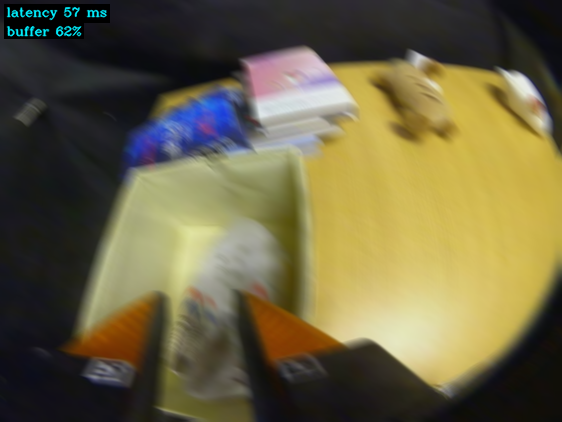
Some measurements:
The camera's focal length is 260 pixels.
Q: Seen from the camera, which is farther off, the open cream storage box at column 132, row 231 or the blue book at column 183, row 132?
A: blue book
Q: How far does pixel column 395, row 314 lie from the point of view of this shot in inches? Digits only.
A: 11.6
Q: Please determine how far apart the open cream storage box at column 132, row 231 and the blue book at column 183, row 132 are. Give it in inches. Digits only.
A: 11.4
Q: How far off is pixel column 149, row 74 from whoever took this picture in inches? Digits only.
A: 23.3
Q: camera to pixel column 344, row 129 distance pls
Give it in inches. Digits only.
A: 18.6
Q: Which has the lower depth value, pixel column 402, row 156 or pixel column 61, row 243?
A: pixel column 402, row 156
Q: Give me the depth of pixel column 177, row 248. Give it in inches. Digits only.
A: 14.8
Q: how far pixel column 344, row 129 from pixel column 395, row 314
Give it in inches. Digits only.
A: 14.7
